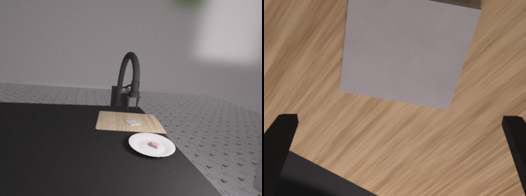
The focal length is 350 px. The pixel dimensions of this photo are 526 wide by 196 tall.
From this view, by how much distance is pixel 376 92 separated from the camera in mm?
236

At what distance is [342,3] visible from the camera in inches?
8.03

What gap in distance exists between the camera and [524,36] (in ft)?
0.688

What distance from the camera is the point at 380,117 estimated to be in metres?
0.257

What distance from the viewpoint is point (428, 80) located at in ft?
0.746
